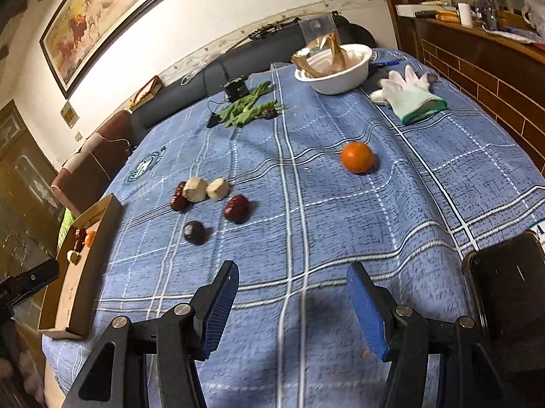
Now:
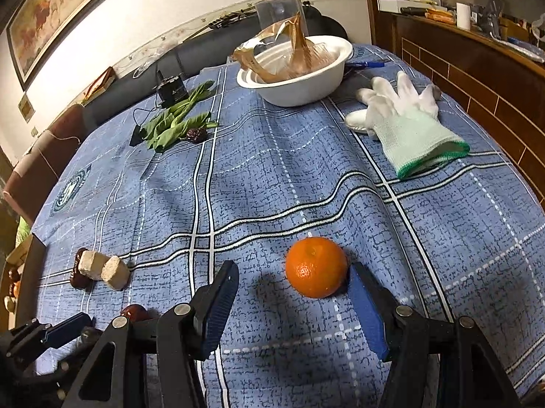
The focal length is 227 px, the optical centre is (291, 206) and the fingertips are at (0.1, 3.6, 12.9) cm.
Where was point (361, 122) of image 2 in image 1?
[379, 97]
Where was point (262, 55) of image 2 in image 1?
[311, 59]
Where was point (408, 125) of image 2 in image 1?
[408, 95]
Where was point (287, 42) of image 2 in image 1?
[327, 50]
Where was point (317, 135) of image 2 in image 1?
[353, 106]
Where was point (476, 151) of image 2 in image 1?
[456, 107]
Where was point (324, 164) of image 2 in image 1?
[358, 119]
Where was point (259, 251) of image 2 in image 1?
[325, 160]
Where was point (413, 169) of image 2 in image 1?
[412, 119]
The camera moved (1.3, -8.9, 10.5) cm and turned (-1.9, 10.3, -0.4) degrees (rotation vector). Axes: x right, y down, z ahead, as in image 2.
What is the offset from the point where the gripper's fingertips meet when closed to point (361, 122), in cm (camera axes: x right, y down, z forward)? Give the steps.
In image 1: (379, 97)
Lens distortion: too large to triangulate
Depth by eye ≈ 18.4 cm
Right of the camera ≈ 6.2 cm
Down from the camera ≈ -7.4 cm
Offset = (right, down, depth) − fingertips = (6.2, -7.4, 18.4) − (0.1, 3.6, 12.9) = (6.1, -11.0, 5.5) cm
Would closing now pinch that exact spot? no
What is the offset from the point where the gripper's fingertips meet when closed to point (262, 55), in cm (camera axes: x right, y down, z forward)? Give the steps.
In image 1: (311, 59)
Lens distortion: too large to triangulate
Depth by eye ≈ 22.7 cm
Right of the camera ≈ -3.5 cm
Down from the camera ≈ -18.2 cm
Offset = (right, down, depth) − fingertips = (-3.5, -18.2, 22.7) − (0.1, 3.6, 12.9) = (-3.6, -21.8, 9.8) cm
Would closing now pinch that exact spot? no
